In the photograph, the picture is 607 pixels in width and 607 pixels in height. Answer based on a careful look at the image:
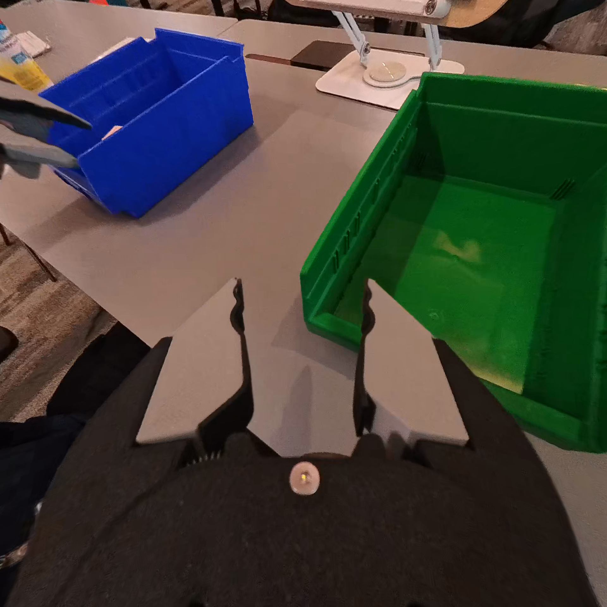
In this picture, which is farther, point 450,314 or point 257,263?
point 257,263

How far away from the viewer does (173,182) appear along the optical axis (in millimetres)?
385

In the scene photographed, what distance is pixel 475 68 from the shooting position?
444 mm

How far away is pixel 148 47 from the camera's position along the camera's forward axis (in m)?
0.434

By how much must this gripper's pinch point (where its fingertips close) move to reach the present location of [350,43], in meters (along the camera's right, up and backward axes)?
(0.101, 0.541, -0.392)

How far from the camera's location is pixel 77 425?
1.233ft

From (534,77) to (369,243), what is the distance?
43.3cm

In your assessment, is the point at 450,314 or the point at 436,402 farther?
the point at 450,314

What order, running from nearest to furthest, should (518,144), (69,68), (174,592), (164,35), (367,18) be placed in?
1. (174,592)
2. (518,144)
3. (164,35)
4. (69,68)
5. (367,18)

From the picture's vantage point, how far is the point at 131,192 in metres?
0.344

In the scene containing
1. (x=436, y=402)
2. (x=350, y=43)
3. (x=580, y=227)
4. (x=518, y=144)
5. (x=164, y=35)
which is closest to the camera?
(x=436, y=402)

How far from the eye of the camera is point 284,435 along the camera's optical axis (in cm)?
22.4

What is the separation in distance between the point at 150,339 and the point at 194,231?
15.5cm

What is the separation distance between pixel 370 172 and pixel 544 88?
190mm

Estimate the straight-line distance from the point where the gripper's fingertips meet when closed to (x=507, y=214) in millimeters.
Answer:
293

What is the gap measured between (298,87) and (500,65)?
351 mm

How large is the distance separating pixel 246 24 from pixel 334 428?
0.961 m

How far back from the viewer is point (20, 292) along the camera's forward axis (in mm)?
1377

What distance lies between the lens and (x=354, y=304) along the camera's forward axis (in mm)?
270

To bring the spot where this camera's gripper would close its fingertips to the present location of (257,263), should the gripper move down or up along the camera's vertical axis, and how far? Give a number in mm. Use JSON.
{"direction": "up", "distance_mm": 35}

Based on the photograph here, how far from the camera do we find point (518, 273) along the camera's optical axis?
0.264 m

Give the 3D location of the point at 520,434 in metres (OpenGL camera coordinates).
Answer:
(0.053, -0.032, -0.062)

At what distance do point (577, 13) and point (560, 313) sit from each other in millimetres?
1730

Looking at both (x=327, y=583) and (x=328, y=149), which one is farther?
(x=328, y=149)

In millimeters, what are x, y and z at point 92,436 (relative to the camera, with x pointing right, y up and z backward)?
(-50, -31, -60)

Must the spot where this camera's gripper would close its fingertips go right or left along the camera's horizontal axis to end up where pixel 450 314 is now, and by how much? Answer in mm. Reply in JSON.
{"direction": "right", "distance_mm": 147}

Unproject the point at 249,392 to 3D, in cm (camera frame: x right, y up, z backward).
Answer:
(-1.6, -2.6, -7.5)
